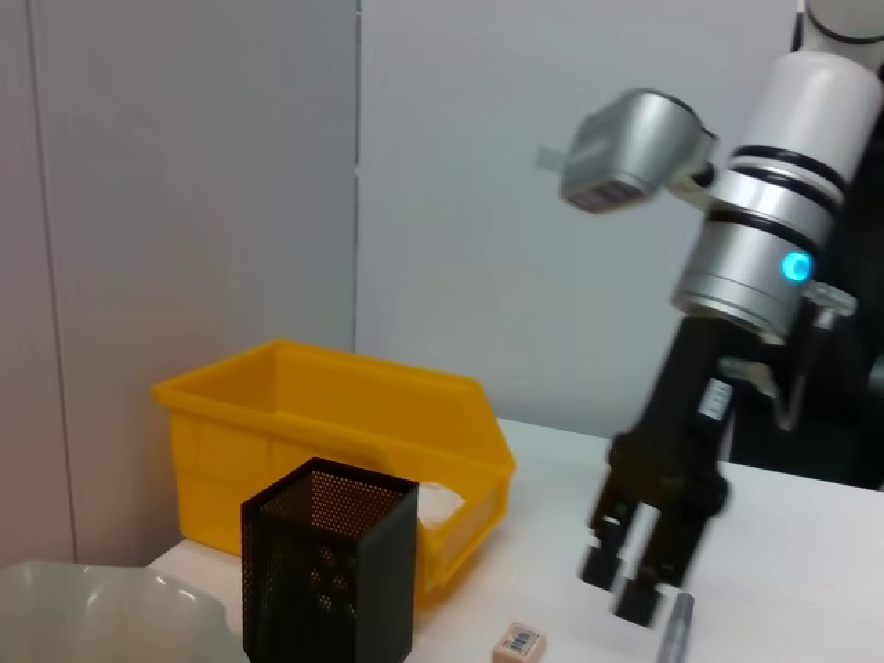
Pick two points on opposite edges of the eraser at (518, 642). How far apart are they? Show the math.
Real span ≈ 2.8 cm
Edge pixels: (497, 642), (544, 642)
Apparent span = 544 − 497 = 47 px
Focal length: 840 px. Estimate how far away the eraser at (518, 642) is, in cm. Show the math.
Distance from the camera = focal length × real span ÷ apparent span = 840 × 2.8 ÷ 47 = 50.0 cm
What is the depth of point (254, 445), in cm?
54.7
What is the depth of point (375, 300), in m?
0.914
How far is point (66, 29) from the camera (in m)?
0.497
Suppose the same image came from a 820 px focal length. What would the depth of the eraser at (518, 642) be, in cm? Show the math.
Distance from the camera = focal length × real span ÷ apparent span = 820 × 2.8 ÷ 47 = 48.9 cm
